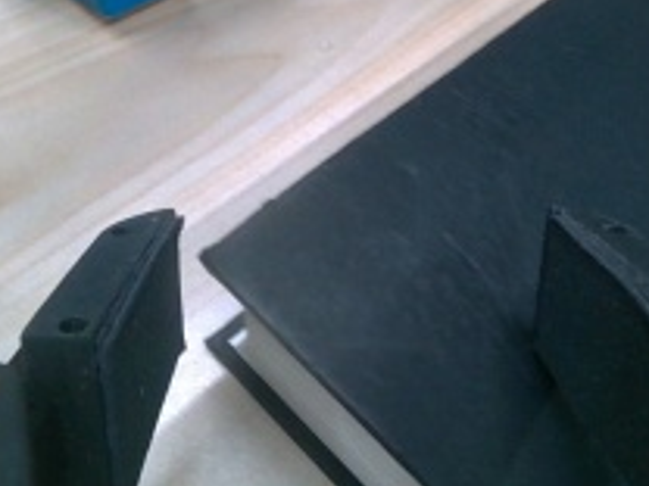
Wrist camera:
range to point (279,306) (mm): 108
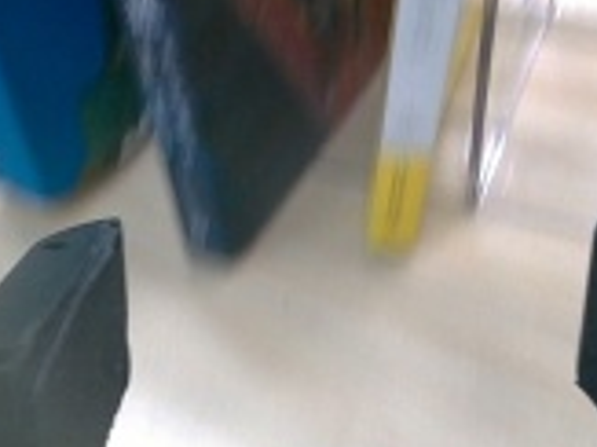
range to point (309,20) (mm): 245
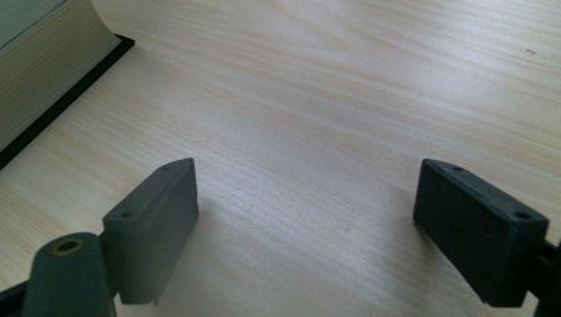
range to point (496,64) (mm): 140
